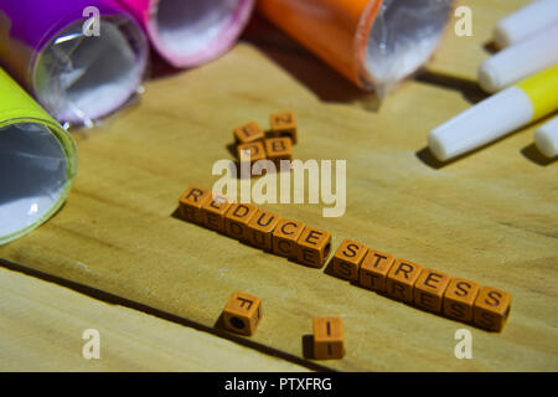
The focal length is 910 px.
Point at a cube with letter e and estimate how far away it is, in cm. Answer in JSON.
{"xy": [314, 247], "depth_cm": 30.1}
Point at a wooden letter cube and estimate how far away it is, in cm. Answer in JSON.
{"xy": [242, 313], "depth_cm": 28.6}
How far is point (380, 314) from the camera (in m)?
0.292
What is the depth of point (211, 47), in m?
0.385
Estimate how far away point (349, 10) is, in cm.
33.8
